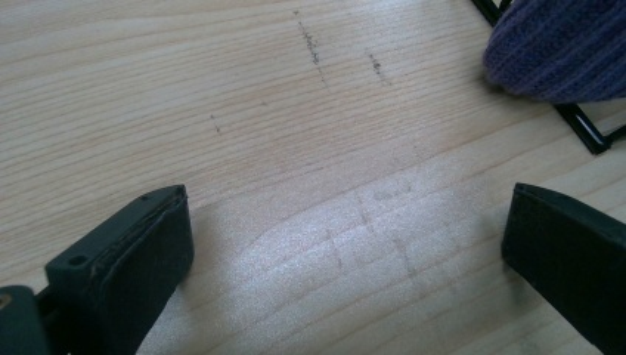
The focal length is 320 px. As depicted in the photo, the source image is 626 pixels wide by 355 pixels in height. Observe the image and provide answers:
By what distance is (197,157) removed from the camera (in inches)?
4.35

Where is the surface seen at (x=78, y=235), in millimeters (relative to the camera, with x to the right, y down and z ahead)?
(-75, 18, 101)

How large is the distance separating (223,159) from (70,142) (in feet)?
0.18

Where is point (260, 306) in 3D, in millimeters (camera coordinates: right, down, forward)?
(-15, 37, 93)

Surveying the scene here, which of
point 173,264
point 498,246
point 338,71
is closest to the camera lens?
point 173,264

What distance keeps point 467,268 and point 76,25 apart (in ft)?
0.58

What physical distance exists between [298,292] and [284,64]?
0.274 ft

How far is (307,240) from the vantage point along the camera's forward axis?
0.10 metres

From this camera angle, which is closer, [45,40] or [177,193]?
[177,193]

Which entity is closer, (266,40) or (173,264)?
(173,264)

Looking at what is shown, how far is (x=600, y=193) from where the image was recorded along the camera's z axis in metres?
0.10

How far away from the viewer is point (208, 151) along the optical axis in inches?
4.38

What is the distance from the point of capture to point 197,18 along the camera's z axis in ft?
0.44

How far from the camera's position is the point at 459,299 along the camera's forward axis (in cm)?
9.2

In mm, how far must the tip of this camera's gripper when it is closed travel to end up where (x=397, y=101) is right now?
42

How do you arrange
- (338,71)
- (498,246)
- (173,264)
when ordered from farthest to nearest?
(338,71) → (498,246) → (173,264)

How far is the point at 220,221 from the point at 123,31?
0.09m

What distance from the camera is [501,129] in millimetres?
112

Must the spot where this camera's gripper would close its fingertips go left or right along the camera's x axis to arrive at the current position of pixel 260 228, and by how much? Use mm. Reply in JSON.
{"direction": "left", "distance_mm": 26}

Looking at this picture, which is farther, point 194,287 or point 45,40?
point 45,40

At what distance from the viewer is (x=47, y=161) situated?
4.36 inches

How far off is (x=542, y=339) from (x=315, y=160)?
0.08 m

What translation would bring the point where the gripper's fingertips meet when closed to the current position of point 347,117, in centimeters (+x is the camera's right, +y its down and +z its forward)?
(0.3, -2.9, 0.2)

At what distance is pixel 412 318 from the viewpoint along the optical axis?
0.09 m

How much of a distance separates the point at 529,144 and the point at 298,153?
0.262ft

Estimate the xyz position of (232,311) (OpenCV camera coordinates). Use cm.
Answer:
(-2.3, 3.9, 9.2)

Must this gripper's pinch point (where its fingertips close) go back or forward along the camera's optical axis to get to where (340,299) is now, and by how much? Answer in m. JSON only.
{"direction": "back", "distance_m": 0.021}
